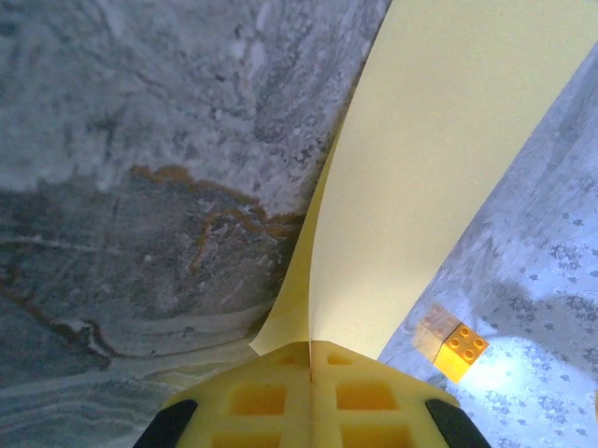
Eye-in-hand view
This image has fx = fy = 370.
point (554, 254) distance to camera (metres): 0.611
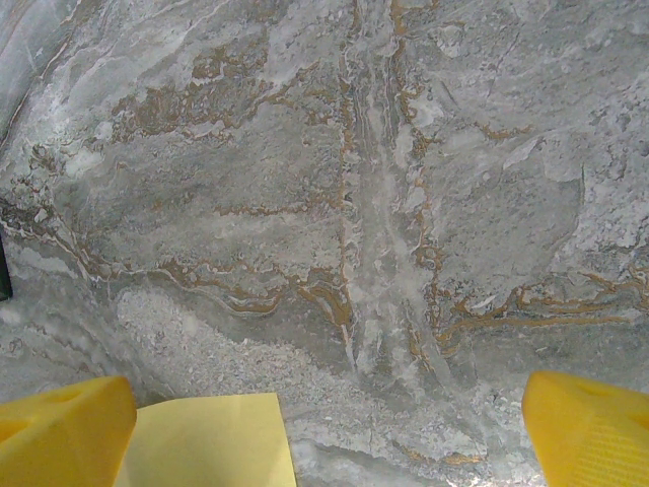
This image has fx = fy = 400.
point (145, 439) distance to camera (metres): 0.253
